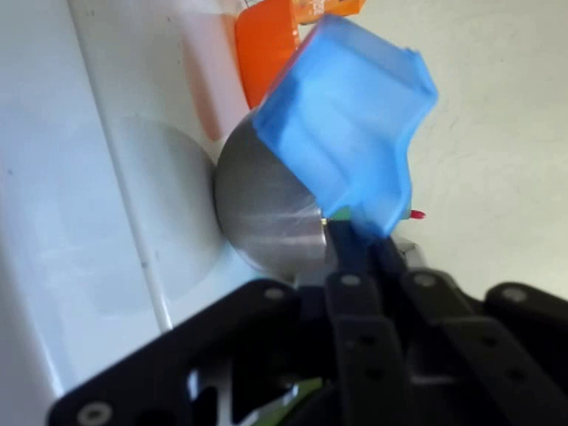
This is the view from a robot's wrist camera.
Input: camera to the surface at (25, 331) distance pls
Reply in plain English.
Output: The camera is 13 centimetres from the surface at (25, 331).
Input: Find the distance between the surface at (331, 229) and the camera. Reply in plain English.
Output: Estimated at 16 centimetres.
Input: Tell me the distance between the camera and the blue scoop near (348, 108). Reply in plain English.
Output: The camera is 16 centimetres from the blue scoop near (348, 108).
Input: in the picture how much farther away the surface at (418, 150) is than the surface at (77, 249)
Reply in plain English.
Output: Roughly 68 centimetres farther from the camera.
